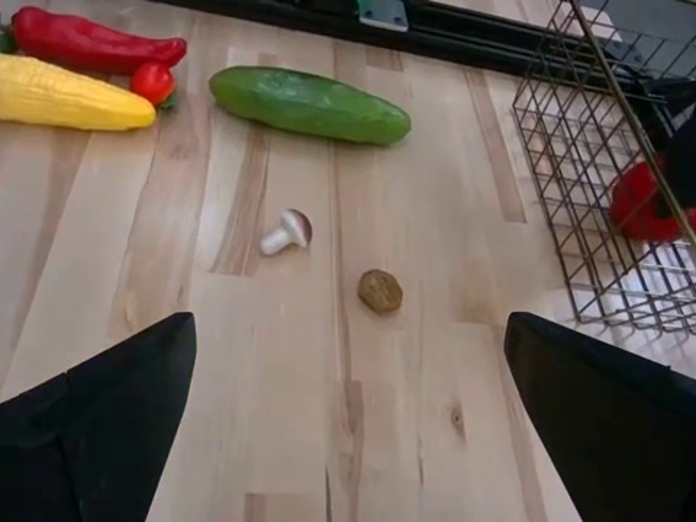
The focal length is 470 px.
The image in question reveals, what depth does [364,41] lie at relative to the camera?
1.557ft

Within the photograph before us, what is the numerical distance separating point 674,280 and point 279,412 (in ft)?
1.174

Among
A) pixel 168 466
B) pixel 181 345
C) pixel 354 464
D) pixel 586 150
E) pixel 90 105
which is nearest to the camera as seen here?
pixel 181 345

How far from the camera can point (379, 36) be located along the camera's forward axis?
0.472 metres

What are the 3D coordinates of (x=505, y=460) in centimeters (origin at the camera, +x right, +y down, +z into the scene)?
(9.5, 12.1, 29.3)

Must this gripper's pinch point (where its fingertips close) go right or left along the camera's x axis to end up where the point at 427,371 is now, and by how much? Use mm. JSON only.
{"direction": "right", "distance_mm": 47}

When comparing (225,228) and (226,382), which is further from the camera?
(225,228)

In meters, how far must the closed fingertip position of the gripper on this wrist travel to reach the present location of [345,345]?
0.196

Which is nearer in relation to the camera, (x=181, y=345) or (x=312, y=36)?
(x=181, y=345)

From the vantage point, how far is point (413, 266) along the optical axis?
35.0 centimetres

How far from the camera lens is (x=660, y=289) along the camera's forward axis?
1.337ft

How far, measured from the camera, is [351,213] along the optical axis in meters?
0.359

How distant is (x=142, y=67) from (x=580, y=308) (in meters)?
0.380

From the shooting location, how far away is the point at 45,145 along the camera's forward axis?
0.316 m

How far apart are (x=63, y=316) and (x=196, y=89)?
217 mm

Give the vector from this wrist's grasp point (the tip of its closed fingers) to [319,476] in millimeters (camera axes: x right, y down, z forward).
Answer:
(-19, 100, 149)

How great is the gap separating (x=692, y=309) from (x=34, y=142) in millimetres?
526

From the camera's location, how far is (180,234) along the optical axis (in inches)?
12.20

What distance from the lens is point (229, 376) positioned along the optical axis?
0.272 m

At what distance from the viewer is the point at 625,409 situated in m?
0.075

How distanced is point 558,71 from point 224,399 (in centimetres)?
49.8

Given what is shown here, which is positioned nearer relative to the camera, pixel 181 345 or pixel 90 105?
pixel 181 345

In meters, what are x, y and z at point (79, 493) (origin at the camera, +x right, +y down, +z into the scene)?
(-0.036, 0.031, 0.061)

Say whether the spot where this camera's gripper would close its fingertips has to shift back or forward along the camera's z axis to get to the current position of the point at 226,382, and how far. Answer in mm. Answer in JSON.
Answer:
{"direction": "forward", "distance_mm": 160}

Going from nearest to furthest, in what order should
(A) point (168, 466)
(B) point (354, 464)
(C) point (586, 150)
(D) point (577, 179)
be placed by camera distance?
(A) point (168, 466) → (B) point (354, 464) → (D) point (577, 179) → (C) point (586, 150)

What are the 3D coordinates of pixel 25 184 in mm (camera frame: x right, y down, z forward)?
(-213, -50, 296)

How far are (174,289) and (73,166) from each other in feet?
0.392
